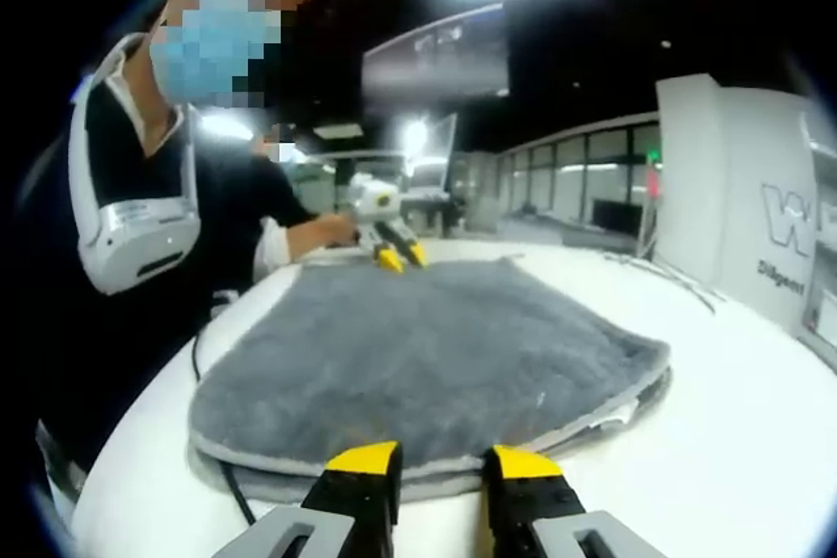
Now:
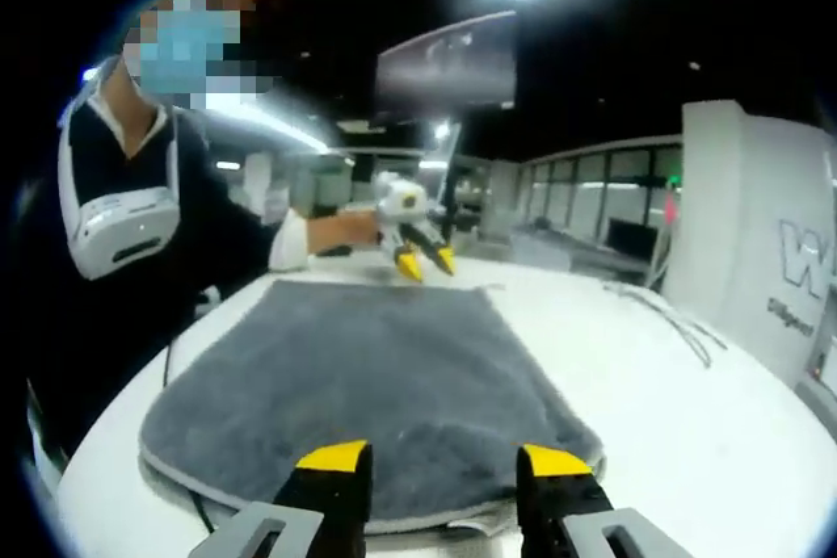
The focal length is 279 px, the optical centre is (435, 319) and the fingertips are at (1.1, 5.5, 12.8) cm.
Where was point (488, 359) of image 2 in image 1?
[542, 306]
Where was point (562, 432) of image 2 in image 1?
[628, 349]
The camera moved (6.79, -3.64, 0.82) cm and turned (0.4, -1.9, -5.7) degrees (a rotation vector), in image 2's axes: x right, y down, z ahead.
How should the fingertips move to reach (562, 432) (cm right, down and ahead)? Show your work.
Match in image 1: (628, 349)
Lens distortion: too large to triangulate
Estimated depth ≈ 17.0 cm
Right of the camera ≈ 8.9 cm
Down from the camera ≈ 7.9 cm
From the fingertips = (right, down, depth) - fingertips = (8.9, 7.9, 17.0) - (1.1, 5.5, 12.8) = (7.8, 2.4, 4.2) cm
Between the fingers? no
